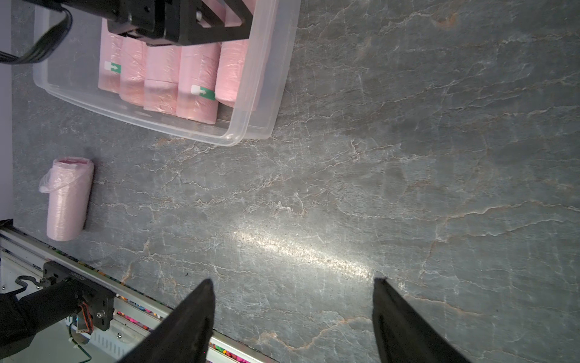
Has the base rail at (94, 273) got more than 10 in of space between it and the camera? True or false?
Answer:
true
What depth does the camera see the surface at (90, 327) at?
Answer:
Looks like 37 cm.
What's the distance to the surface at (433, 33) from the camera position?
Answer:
Somewhere near 20 cm.
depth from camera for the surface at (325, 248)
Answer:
24 cm or so.
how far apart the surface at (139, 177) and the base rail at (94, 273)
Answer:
My estimate is 21 cm.
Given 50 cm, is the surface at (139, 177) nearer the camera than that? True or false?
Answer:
true
